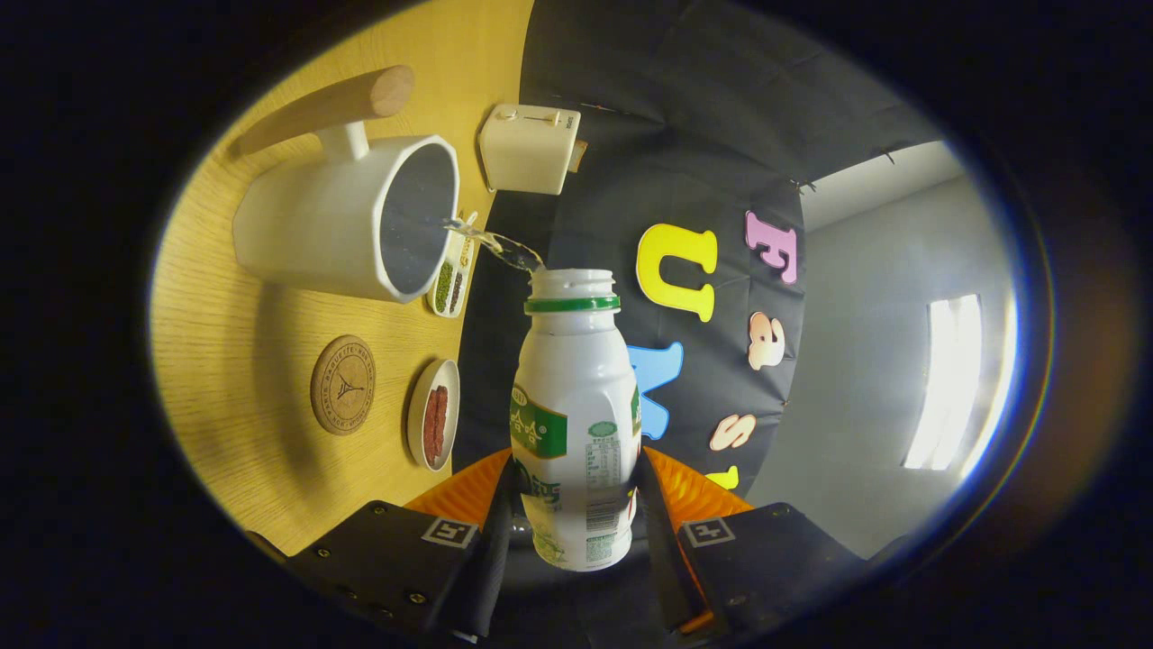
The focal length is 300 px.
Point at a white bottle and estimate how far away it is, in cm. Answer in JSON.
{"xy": [574, 408], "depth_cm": 10.0}
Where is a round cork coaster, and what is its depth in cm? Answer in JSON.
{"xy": [342, 372], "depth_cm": 18.3}
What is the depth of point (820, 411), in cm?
142.2
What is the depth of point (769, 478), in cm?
127.0
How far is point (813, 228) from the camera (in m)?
1.61
